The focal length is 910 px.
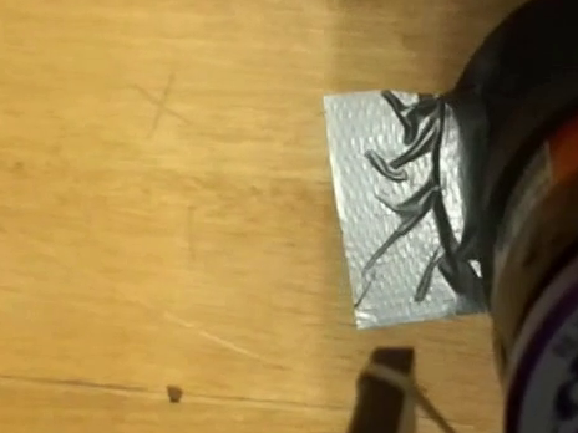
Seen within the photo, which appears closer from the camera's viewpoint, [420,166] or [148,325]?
[420,166]

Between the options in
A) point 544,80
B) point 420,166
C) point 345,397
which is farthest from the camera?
point 345,397

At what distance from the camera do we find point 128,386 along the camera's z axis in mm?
305

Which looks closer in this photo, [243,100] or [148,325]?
[243,100]

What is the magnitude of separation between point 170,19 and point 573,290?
0.547 feet

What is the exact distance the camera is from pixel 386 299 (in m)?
0.27

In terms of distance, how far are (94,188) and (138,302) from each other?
0.04 metres

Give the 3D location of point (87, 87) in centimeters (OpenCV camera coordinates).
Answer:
(-5.3, -3.5, 27.1)

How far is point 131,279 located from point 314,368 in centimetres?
6.1

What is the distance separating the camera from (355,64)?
25.1 cm

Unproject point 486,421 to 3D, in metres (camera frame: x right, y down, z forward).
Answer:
(0.062, 0.065, 0.282)

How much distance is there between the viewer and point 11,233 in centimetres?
29.4

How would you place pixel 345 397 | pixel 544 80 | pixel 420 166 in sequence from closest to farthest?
pixel 544 80
pixel 420 166
pixel 345 397

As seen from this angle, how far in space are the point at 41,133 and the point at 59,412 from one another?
93 millimetres

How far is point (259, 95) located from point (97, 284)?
0.08 metres

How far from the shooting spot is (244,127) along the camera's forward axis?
0.27 meters

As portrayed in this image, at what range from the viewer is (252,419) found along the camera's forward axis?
0.983 feet

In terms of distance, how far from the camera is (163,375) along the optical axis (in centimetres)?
30.1

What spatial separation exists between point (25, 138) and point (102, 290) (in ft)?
0.16

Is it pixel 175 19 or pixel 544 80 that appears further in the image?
pixel 175 19

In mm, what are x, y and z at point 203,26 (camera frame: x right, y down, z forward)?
(-22, -51, 257)

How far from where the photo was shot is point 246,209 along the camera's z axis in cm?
27.4

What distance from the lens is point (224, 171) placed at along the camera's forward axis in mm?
271
